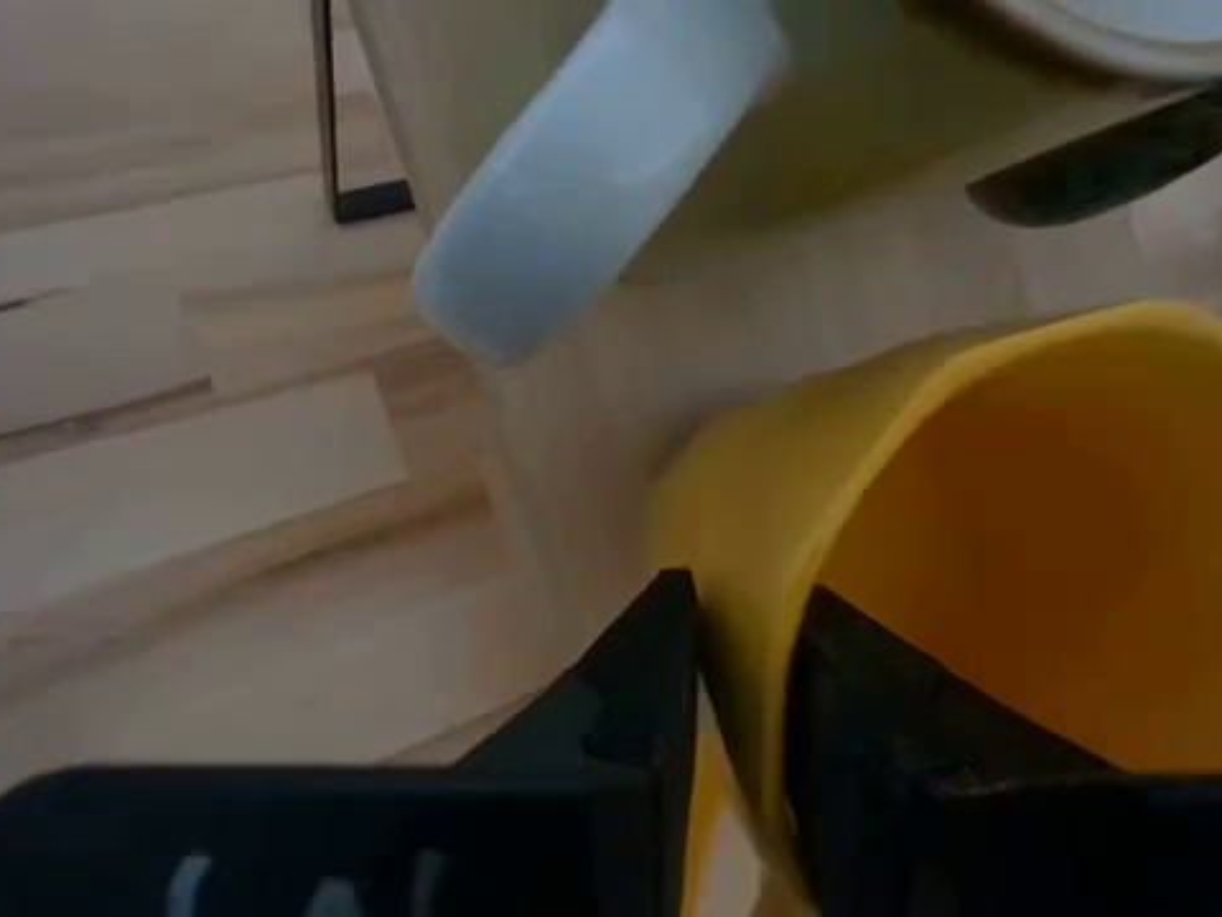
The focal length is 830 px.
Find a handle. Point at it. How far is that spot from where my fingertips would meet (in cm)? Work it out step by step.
Where the fingertips would meet: pixel (742, 610), depth ≈ 11.0 cm
Handle: pixel (589, 169), depth ≈ 7.3 cm
Forward = object depth - fingertip depth = 7.3 - 11.0 = -3.7 cm
Right of the fingertips ≈ -1.7 cm
Down from the fingertips ≈ -4.5 cm
Distance = √(forward² + right² + down²) = √((-3.7)² + (-1.7)² + (-4.5)²) = 6.1 cm
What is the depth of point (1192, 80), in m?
0.081
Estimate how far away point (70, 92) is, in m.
0.262
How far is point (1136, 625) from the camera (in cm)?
13.5
